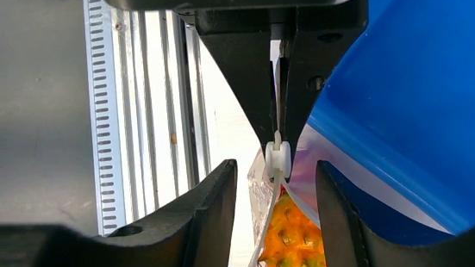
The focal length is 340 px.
Distance, please: fingertips to the pineapple at <291, 255>.

14.1 cm

tcp to the blue tray at <437, 100> along the approach axis, how far

19.2 cm

For the blue tray at <437, 100>, what's the left/right correction for the gripper?

Right 18.8 cm

